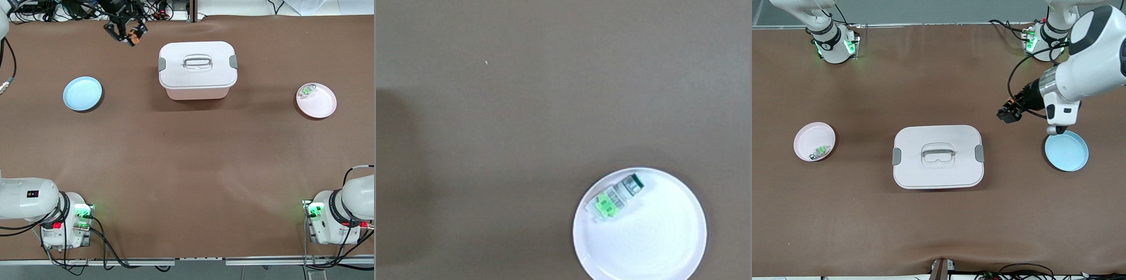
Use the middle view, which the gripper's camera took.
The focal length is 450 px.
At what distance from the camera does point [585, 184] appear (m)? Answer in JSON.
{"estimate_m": 0.63}
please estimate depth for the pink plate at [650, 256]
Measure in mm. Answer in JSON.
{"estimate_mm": 616}
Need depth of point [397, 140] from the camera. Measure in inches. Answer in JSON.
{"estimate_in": 27}
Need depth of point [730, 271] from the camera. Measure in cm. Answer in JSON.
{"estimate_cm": 60}
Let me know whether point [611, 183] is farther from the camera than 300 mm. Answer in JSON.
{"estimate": true}
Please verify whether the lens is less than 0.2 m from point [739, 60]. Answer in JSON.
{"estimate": false}
